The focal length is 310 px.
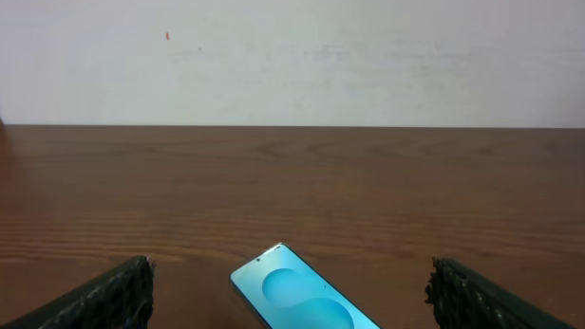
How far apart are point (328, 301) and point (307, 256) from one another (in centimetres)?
6.3

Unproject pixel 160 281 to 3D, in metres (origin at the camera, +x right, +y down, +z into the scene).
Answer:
(-0.126, 0.111, 0.291)

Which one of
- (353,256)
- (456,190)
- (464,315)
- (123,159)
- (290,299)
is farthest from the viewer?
(123,159)

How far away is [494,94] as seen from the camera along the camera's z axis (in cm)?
61.3

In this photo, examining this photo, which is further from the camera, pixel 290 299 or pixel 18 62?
pixel 18 62

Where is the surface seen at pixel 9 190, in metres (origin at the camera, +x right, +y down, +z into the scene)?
(-0.382, 0.035, 0.411)

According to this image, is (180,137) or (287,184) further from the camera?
(180,137)

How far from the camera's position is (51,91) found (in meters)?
0.58

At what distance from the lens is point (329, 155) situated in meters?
0.52

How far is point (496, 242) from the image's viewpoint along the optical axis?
34.8 cm

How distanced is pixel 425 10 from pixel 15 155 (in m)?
0.72

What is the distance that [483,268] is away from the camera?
315mm

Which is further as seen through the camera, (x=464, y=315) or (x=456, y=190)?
(x=456, y=190)

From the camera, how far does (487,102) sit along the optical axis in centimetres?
62.1

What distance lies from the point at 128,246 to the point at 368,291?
253mm

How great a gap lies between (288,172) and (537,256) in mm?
317

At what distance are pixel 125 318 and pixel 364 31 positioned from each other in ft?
1.85

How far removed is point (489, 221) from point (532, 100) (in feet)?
1.31

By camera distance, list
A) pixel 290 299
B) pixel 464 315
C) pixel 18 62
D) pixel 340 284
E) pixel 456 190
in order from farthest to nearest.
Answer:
pixel 18 62 → pixel 456 190 → pixel 340 284 → pixel 290 299 → pixel 464 315

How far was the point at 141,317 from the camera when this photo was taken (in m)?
0.09

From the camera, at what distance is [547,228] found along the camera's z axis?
0.37 meters

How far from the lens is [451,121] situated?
0.64 meters

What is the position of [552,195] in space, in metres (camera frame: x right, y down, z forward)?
(0.367, 0.044, 0.433)
